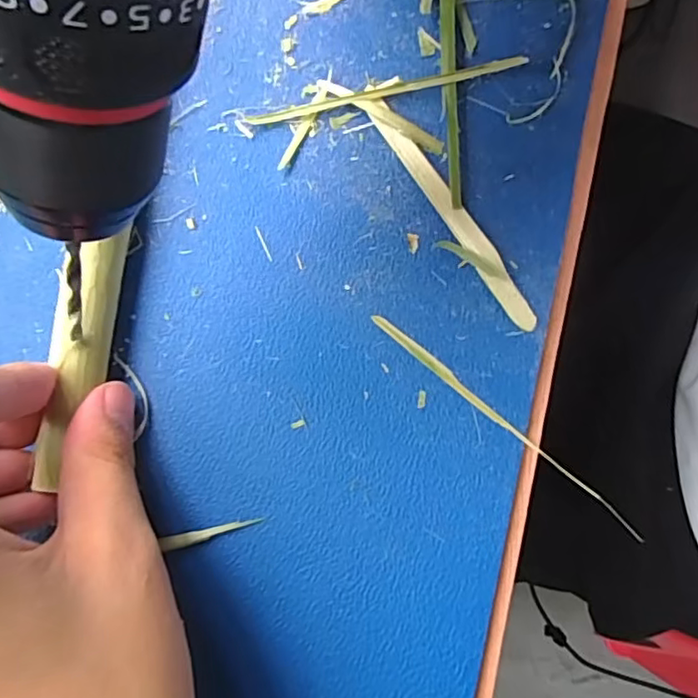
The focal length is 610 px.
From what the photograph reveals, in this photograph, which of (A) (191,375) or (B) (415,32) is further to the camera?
(B) (415,32)

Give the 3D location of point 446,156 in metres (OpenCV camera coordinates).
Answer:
(0.034, -0.068, 0.217)

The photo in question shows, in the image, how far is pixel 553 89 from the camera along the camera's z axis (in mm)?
220

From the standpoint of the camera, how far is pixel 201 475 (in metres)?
0.200

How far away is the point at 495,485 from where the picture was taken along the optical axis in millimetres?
195

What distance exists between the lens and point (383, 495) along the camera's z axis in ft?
0.643

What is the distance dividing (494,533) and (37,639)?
0.130 meters

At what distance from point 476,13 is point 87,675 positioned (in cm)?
24.0

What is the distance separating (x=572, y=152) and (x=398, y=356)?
0.316ft

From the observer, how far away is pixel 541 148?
0.217 metres

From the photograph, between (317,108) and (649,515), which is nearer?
(317,108)

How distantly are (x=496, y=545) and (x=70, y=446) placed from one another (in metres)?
0.132

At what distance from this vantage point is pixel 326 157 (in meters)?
0.219

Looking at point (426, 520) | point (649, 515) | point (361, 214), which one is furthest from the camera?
point (649, 515)

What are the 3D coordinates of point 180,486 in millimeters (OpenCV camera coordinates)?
(-55, 45, 199)

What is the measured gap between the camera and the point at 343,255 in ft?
0.695

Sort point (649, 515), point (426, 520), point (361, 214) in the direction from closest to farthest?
point (426, 520), point (361, 214), point (649, 515)

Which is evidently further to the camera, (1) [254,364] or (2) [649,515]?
(2) [649,515]

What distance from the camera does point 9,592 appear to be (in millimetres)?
125

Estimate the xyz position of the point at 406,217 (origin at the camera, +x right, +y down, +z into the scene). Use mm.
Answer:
(20, -46, 213)

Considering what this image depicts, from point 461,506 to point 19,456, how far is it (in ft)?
0.449

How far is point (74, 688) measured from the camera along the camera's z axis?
0.404 ft

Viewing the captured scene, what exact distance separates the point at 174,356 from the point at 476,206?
0.116 meters
